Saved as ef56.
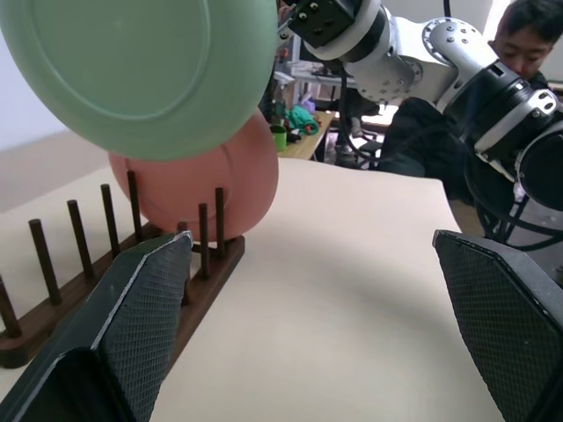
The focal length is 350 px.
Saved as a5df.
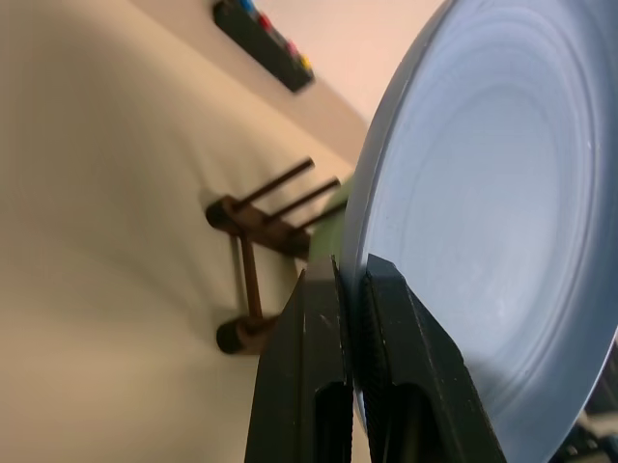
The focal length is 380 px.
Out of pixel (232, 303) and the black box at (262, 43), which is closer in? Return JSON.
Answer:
{"estimate": "pixel (232, 303)"}
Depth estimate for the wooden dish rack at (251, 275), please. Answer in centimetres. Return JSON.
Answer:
{"estimate_cm": 31.2}
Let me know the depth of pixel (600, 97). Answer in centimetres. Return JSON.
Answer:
{"estimate_cm": 16.8}
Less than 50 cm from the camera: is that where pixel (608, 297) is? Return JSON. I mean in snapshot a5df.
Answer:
{"estimate": true}
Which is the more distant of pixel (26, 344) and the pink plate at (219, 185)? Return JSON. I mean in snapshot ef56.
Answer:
{"estimate": "pink plate at (219, 185)"}
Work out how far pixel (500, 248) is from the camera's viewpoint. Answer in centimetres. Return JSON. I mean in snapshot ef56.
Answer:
{"estimate_cm": 7.7}
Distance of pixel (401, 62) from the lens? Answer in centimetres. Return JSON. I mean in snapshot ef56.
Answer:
{"estimate_cm": 28.3}
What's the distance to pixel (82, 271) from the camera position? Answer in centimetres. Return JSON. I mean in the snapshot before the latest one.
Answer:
{"estimate_cm": 34.4}
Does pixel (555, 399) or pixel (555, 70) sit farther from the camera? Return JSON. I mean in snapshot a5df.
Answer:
{"estimate": "pixel (555, 399)"}
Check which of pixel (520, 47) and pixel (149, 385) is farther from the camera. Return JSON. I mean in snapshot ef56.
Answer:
{"estimate": "pixel (520, 47)"}
